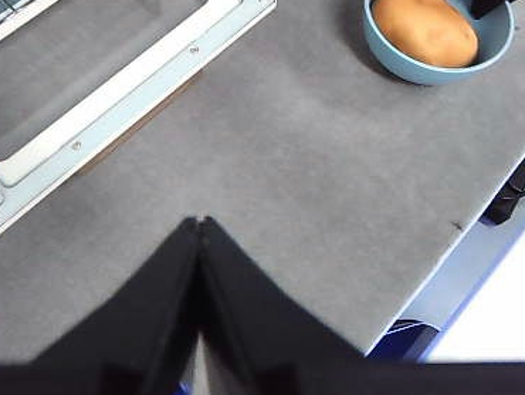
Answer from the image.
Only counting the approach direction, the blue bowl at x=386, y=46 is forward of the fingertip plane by 0.398 metres.
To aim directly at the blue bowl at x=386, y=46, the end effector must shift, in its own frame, down.
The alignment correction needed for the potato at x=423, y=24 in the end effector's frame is 0.180 metres to the right and 0.048 metres down.
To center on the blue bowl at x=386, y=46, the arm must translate right.
